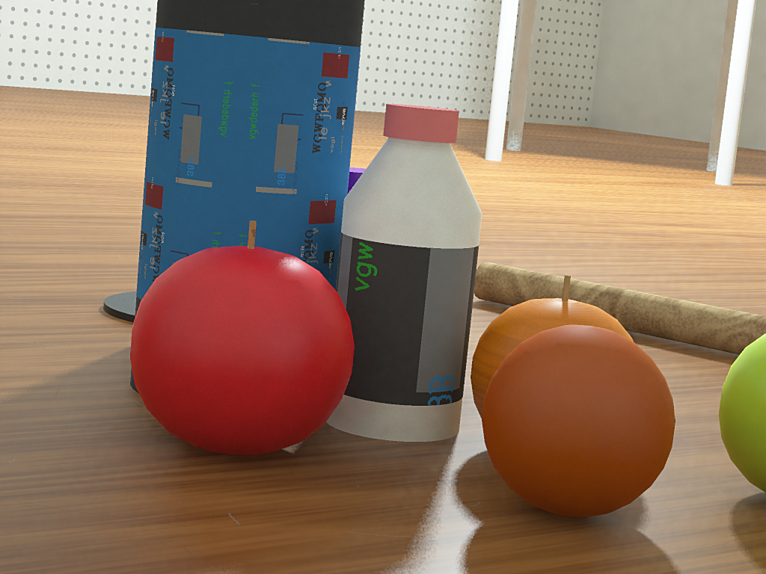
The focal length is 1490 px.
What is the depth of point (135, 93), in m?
3.76
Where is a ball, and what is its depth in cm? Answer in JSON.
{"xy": [578, 421], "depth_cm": 48.7}
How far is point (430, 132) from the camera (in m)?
0.60
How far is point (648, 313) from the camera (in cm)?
89.4
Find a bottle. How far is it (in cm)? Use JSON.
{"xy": [408, 282], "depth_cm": 59.1}
